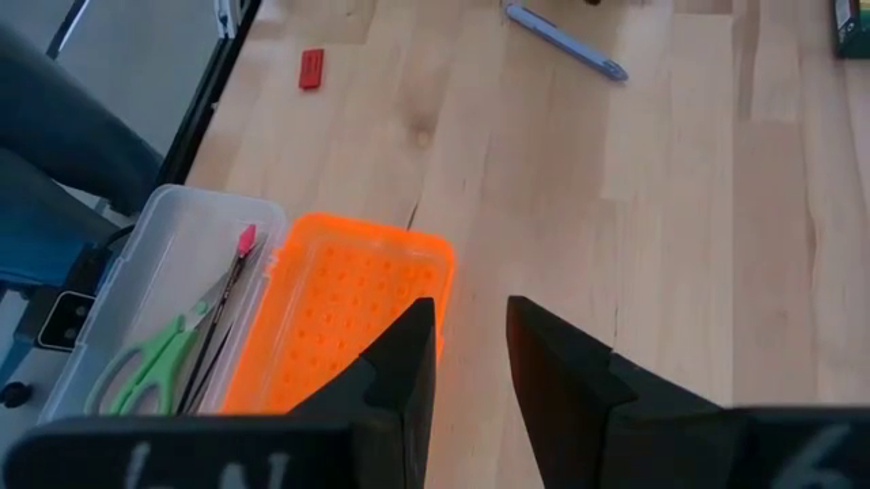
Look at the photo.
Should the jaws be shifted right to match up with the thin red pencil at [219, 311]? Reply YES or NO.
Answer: NO
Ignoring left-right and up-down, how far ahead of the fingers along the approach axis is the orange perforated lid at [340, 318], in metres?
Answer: 0.206 m
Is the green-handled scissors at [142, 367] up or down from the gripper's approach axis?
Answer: down
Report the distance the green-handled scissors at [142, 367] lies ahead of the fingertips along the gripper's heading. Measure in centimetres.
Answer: 19.5 cm
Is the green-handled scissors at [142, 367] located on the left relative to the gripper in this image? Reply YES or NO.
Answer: YES
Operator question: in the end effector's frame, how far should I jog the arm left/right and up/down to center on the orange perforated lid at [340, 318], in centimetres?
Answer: left 8.3 cm, then down 11.8 cm
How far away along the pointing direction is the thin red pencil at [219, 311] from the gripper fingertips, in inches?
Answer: 8.8 in
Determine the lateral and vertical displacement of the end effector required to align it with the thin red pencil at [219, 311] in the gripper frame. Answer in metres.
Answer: left 0.187 m, then down 0.122 m
